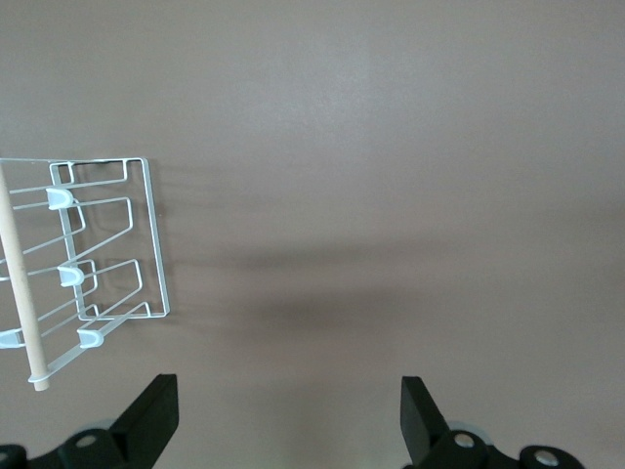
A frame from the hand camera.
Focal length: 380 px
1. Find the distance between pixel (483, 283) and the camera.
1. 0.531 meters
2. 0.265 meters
1
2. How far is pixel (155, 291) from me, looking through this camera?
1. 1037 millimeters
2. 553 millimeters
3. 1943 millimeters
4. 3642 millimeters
2
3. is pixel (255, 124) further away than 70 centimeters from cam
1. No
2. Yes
1
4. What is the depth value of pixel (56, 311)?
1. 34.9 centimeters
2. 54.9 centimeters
2
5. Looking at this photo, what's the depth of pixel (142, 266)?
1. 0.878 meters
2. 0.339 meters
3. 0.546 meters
3
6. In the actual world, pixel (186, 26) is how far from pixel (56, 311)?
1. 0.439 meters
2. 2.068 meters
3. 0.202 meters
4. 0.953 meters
1
